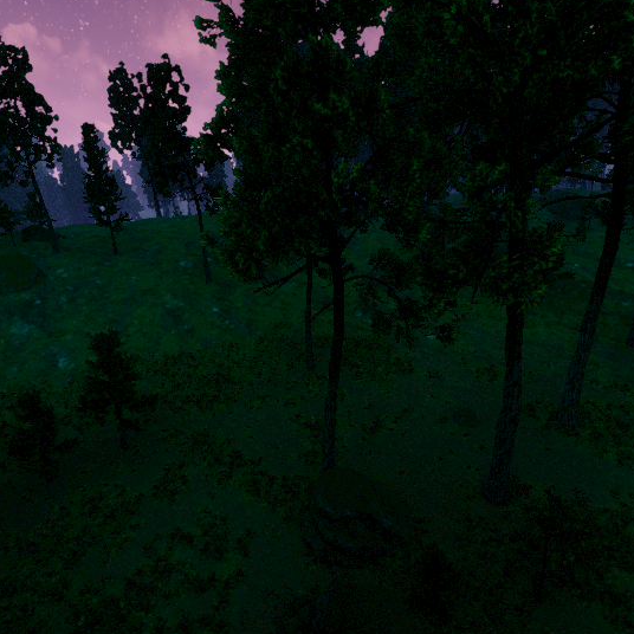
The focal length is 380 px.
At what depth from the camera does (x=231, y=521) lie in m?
21.0

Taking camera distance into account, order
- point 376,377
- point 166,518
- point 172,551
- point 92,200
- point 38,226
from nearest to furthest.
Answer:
point 172,551
point 166,518
point 376,377
point 92,200
point 38,226

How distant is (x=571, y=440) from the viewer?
25984 millimetres

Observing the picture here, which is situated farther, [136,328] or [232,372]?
[136,328]

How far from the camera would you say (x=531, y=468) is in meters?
23.9

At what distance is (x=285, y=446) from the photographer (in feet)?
87.7

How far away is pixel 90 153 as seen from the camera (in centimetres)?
4722

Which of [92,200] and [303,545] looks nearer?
[303,545]

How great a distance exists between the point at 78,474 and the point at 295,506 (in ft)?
46.4

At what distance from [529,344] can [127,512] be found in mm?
36522

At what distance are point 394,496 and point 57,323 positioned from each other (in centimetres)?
3743

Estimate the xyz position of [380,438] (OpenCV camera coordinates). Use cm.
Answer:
(450, 878, 2733)

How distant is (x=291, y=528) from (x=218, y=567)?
4186 mm

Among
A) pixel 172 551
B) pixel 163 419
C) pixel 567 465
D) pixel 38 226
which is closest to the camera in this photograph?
pixel 172 551

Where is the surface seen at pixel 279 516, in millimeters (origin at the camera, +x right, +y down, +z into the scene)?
(-2157, 11377, 21244)

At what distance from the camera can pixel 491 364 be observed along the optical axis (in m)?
34.4

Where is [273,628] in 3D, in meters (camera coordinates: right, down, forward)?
(-1.87, 13.36, 15.87)

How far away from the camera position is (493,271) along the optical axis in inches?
502

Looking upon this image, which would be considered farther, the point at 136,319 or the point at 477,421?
the point at 136,319

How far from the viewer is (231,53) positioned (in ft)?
50.2

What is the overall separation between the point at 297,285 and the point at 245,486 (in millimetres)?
31558

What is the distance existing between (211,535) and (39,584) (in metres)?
7.95

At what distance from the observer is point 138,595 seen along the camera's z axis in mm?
16791
